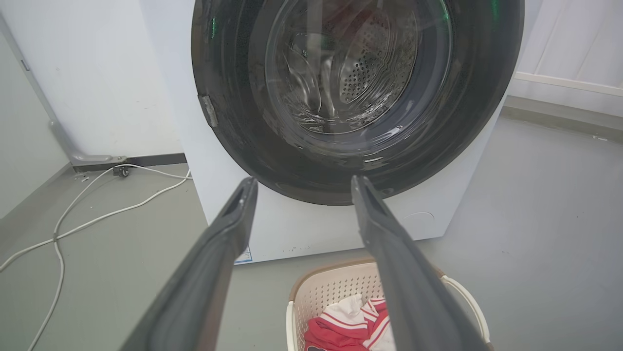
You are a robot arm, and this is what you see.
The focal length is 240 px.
- The basket seen at (335, 287) is it farther from camera than the surface at (242, 165)? (Y/N)
- Y.
- How far apart are the surface at (421, 155) and the basket seen at (335, 287) in real space, point to point? Tell me briefly.
- The straight-line distance between the surface at (421, 155) and the basket seen at (335, 287) is 32.1 cm.
- How far into the scene is the surface at (474, 185), counting from the camera? Tell me briefly.
- The camera is separated from the surface at (474, 185) by 88.1 cm.
- What depth would a depth sensor at the camera report for the surface at (342, 160)? Tell me briefly.
- The estimated depth of the surface at (342, 160) from the camera is 46.6 cm.
- Can you tell how far the surface at (109, 320) is from the camera? Tell me briefly.
- Seen from the camera, the surface at (109, 320) lies at a depth of 52.8 cm.
- I need the actual distance from the surface at (219, 181) to the surface at (474, 185), not the on-screen one. Tell me briefly.
- The surface at (474, 185) lies at a distance from the surface at (219, 181) of about 89.4 cm.
